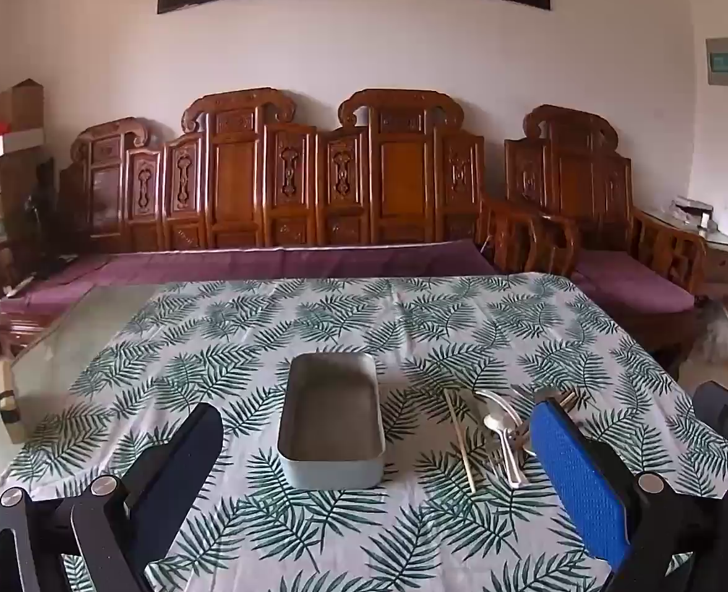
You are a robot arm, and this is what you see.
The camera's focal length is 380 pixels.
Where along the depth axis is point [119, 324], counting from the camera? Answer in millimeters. About 725 millimeters from the camera.
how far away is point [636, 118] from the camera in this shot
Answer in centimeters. 141.0 centimeters.
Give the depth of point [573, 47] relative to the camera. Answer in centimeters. About 130.3 centimeters from the camera.
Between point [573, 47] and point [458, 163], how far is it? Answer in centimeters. About 86.8 centimeters, straight-line.
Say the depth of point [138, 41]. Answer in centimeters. About 127.3 centimeters.
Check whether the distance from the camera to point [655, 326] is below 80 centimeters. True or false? false
